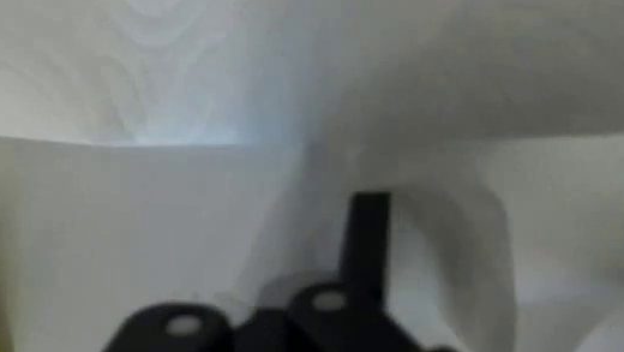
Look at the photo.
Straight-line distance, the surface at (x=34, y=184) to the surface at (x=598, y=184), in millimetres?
Straight line: 134 millimetres.

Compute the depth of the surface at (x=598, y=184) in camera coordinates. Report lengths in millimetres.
About 156 millimetres from the camera.

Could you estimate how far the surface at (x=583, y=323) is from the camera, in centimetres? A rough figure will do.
The camera is 16 centimetres from the surface at (x=583, y=323).

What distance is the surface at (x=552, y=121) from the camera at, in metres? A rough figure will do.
0.14 metres.

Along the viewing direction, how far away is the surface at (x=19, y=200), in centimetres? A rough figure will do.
About 22 centimetres.

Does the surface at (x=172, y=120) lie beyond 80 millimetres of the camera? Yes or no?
yes

